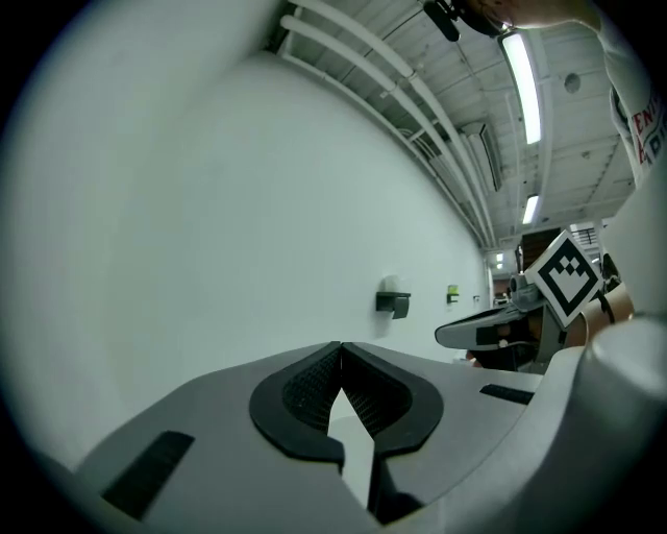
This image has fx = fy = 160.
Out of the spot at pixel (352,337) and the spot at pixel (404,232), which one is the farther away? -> spot at pixel (404,232)
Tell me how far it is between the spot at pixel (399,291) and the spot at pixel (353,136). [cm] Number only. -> 98.9
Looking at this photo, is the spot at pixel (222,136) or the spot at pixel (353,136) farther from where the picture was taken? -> spot at pixel (353,136)
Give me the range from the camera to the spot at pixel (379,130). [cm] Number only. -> 108.1
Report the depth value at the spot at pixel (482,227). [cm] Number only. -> 261.6
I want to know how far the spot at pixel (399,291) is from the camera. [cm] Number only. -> 73.2
